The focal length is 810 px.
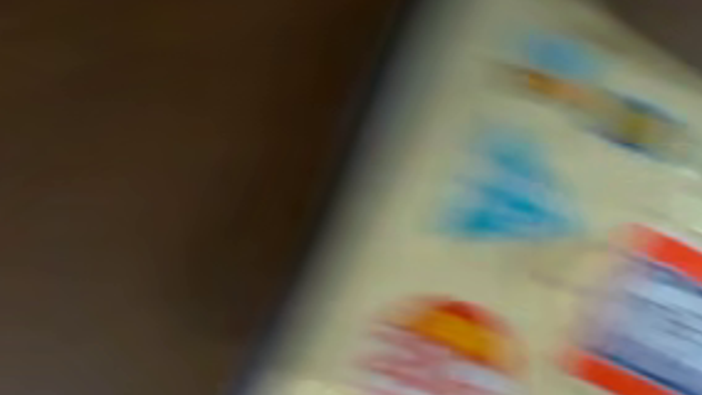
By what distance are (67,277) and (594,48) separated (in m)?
0.15

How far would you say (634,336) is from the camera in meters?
0.20

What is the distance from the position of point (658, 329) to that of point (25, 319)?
0.564 ft

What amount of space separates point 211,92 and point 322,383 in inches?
3.19

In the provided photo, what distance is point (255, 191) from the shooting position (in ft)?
0.72

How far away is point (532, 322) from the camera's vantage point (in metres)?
0.20

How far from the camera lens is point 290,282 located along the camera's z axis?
0.23m

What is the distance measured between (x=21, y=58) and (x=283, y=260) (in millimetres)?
85

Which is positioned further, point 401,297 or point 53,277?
point 53,277

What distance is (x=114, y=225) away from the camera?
0.22m

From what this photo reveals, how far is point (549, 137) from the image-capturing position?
19.0cm

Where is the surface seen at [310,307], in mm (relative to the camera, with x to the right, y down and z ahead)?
(-10, 28, 202)

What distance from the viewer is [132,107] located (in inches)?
8.43

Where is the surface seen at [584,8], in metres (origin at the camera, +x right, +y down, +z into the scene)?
(0.056, -0.045, 0.196)

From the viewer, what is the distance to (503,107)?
188mm

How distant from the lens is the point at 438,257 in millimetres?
195

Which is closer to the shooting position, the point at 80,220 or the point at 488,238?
the point at 488,238

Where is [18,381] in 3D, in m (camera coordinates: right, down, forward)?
(-0.096, 0.053, 0.230)

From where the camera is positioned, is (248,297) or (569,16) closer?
(569,16)

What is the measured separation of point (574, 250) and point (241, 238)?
9.0 centimetres

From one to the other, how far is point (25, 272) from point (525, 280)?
0.444 feet
